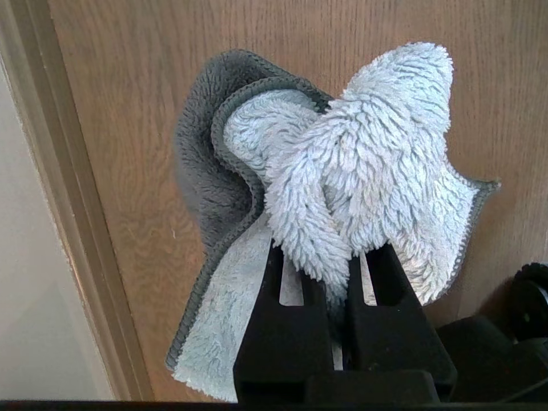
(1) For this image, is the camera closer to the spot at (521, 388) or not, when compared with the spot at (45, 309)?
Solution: yes
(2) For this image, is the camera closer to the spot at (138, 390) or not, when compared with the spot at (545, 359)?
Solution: no
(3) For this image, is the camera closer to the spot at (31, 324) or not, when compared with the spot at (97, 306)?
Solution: yes
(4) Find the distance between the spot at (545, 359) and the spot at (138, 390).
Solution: 0.559 m
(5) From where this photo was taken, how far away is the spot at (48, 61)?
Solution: 0.405 m
